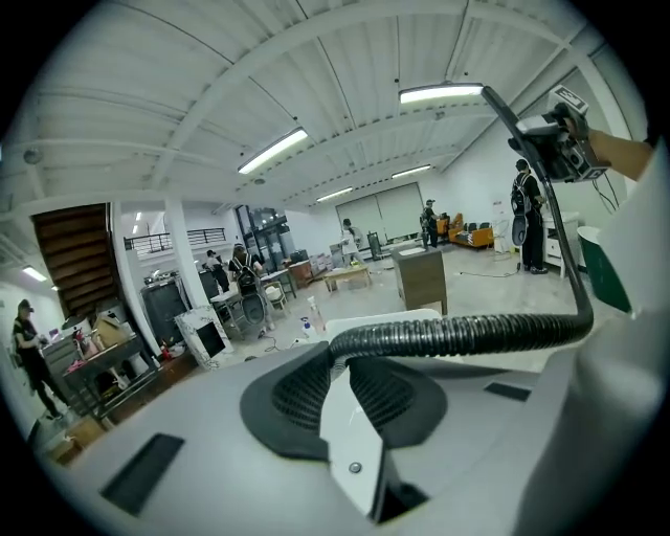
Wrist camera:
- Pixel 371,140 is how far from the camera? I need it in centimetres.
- 258.4 centimetres.
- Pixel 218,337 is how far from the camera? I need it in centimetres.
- 173.4 centimetres.
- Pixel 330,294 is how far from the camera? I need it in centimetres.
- 348.7 centimetres.
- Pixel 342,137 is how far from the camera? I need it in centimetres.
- 220.0 centimetres.
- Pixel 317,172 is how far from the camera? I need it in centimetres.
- 347.9 centimetres.
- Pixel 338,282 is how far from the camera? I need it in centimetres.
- 433.0 centimetres.
